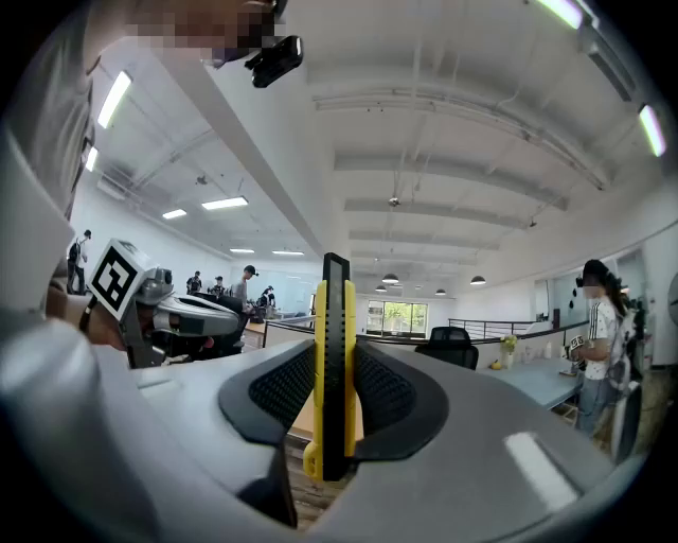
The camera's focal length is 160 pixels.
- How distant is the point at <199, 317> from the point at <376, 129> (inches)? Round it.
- 114 inches
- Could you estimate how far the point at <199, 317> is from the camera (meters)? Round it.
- 0.15 meters
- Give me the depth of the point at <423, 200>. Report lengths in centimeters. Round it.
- 345 centimeters
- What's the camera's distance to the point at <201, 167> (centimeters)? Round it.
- 256 centimeters
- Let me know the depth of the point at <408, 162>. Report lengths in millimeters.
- 2356 millimeters
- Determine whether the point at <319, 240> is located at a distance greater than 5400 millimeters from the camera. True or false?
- false
